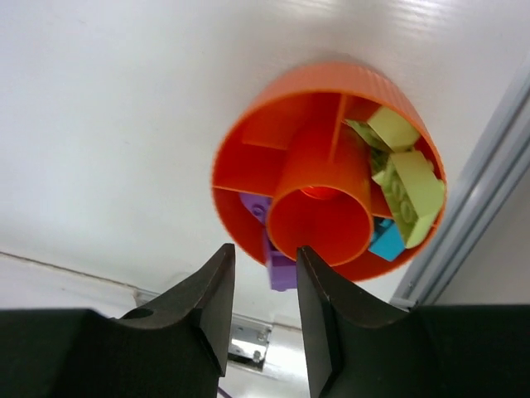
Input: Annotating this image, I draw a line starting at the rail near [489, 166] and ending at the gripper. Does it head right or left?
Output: Left.
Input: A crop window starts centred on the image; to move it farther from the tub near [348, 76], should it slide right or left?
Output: Left.
